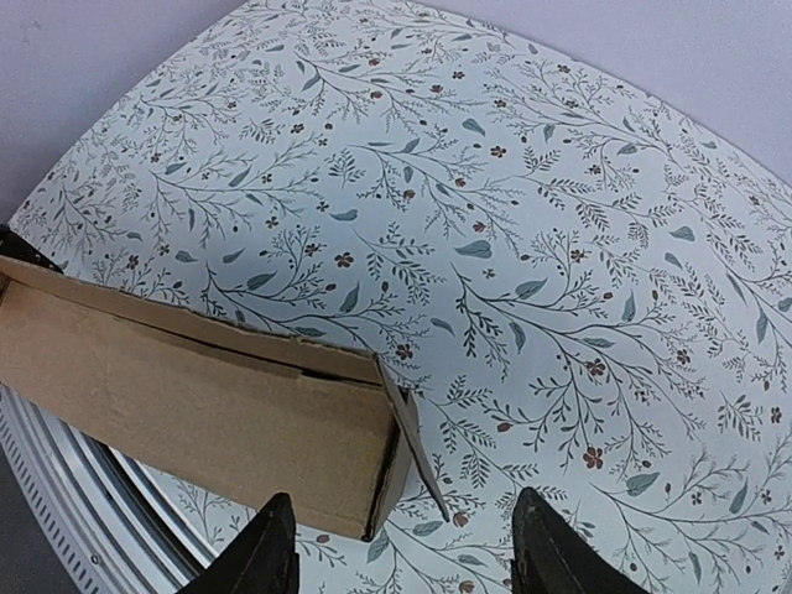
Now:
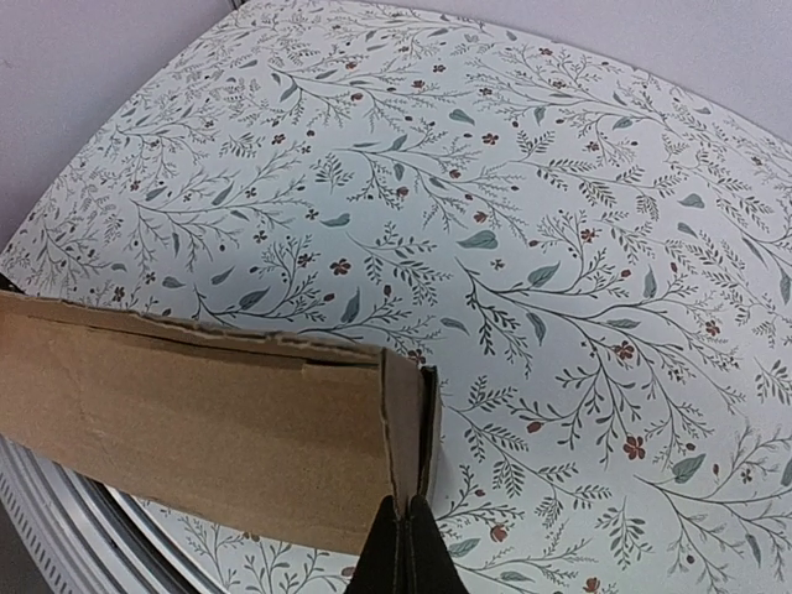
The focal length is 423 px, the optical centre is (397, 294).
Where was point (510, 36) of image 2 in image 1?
[531, 49]
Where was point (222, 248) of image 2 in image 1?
[235, 229]
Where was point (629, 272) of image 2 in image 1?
[611, 295]
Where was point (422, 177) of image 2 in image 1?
[429, 182]
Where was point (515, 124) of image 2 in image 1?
[523, 139]
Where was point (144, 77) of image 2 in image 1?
[171, 48]
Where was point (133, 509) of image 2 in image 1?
[131, 466]
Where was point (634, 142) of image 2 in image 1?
[635, 170]
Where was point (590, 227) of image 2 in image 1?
[581, 247]
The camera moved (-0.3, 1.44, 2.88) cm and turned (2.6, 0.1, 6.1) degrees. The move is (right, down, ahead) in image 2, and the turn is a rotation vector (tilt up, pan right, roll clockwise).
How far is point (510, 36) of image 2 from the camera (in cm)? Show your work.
Same point in image 1: (531, 49)
Lens distortion: too large to triangulate
Depth by eye ≈ 48.7 cm
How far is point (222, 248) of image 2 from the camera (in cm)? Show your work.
Same point in image 1: (235, 229)
Lens distortion: too large to triangulate
Depth by eye ≈ 39.1 cm
